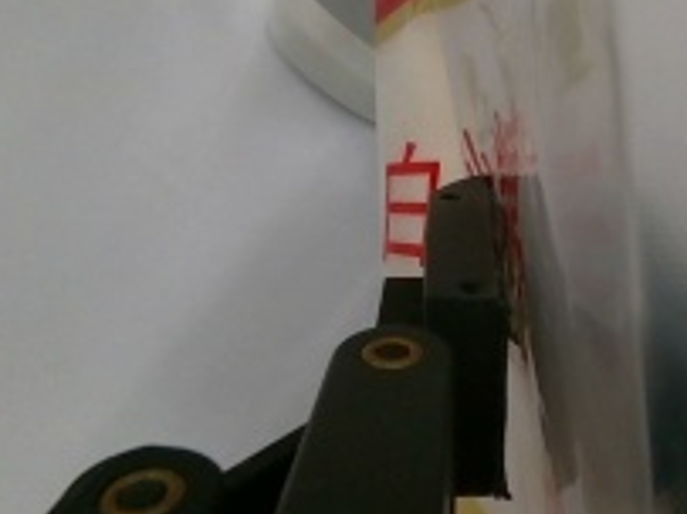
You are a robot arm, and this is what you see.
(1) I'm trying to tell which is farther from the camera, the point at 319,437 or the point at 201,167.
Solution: The point at 201,167 is farther.
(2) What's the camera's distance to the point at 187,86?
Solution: It's roughly 26.5 centimetres from the lens.
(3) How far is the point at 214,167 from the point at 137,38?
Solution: Roughly 5.2 centimetres.
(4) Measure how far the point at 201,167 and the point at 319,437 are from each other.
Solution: 20.8 centimetres
